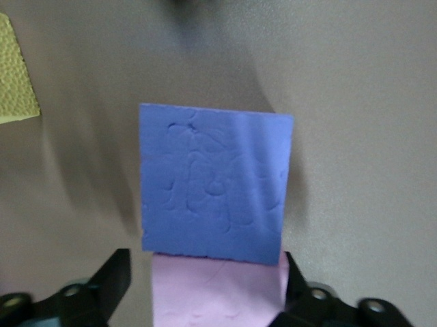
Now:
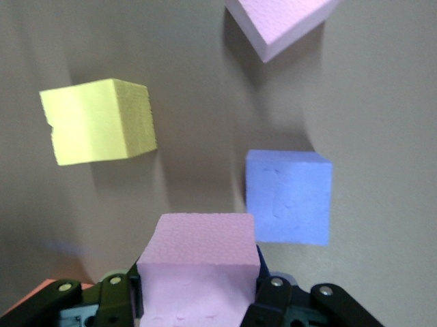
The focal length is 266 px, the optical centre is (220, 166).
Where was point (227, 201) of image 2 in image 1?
hidden
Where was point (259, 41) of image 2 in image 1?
out of view
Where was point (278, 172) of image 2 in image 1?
[193, 125]
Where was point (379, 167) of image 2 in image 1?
[370, 123]
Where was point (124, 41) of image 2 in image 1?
out of view
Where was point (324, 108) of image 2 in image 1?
[283, 34]
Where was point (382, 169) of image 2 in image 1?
[375, 126]
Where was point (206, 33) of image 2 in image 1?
out of view
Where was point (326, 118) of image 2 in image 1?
[286, 49]
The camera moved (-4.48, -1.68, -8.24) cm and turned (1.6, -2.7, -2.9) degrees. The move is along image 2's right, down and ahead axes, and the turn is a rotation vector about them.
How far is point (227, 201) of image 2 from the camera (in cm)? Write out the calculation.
In image 1: hidden, so can't triangulate
Estimated depth ≈ 25.6 cm
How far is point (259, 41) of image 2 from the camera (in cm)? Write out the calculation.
In image 1: out of view, so can't triangulate
Estimated depth ≈ 18.5 cm
